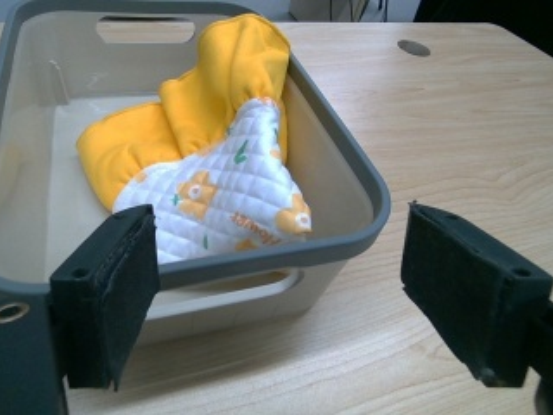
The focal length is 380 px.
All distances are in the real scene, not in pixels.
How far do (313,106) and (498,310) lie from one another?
0.200m

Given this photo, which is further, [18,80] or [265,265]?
[18,80]

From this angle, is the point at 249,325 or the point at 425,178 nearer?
the point at 249,325

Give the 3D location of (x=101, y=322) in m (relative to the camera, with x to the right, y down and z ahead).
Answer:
(-0.032, 0.021, 0.065)

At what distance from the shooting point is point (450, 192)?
35.4cm

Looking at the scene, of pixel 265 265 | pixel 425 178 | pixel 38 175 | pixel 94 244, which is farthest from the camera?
pixel 425 178

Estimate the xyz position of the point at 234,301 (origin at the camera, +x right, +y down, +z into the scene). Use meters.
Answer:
(-0.021, 0.045, 0.180)

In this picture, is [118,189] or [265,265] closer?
[265,265]

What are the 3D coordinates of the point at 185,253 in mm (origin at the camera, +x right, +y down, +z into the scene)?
(-54, 27, 219)

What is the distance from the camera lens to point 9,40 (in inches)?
8.95

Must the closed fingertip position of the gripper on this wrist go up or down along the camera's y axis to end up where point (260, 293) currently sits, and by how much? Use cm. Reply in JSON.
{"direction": "down", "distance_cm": 3.5}

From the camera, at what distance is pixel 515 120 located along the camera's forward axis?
0.472m

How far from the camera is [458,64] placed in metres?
0.551

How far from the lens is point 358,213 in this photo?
211mm

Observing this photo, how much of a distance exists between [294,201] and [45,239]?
16.3 centimetres

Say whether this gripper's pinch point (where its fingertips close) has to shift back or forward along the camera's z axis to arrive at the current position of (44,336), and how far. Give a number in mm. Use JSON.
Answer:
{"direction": "back", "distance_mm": 59}

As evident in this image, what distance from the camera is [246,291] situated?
18.4 cm

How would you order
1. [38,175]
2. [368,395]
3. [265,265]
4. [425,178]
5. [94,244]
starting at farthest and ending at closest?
1. [425,178]
2. [38,175]
3. [368,395]
4. [265,265]
5. [94,244]

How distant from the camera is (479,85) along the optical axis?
51.7cm

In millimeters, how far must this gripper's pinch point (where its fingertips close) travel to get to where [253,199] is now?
84

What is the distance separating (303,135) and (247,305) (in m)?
0.129

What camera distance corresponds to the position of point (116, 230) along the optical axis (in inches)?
3.20

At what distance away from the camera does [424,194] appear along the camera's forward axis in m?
0.345

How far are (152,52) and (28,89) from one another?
0.118 metres

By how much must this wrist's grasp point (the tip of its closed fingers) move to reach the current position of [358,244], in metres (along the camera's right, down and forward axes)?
(0.038, 0.009, 0.060)

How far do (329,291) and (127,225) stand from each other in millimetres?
194
